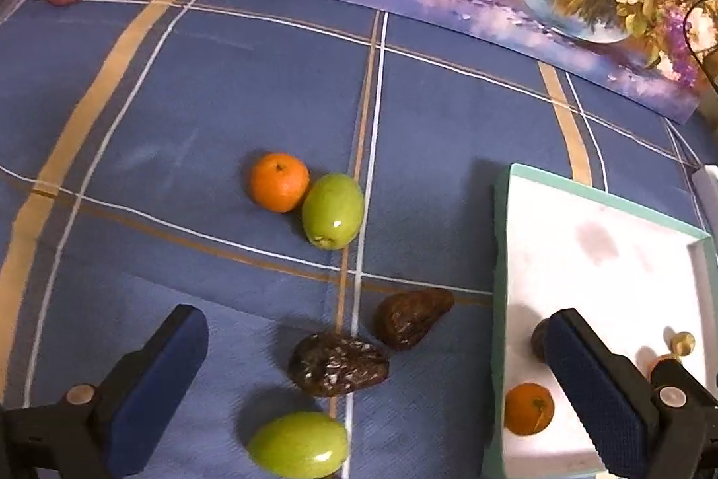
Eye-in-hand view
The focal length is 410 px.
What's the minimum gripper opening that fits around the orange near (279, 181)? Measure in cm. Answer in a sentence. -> I'd estimate 3.6 cm.
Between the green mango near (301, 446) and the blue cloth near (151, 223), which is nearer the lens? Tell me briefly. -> the green mango
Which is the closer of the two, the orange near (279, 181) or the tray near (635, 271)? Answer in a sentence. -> The orange is in front.
